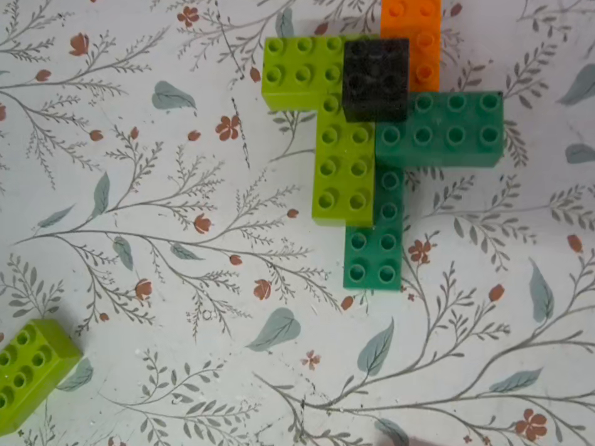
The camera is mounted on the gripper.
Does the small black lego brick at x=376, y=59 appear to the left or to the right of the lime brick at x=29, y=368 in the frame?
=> right
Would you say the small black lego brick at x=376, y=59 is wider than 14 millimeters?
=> yes
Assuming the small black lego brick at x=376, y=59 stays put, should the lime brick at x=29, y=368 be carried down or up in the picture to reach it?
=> up
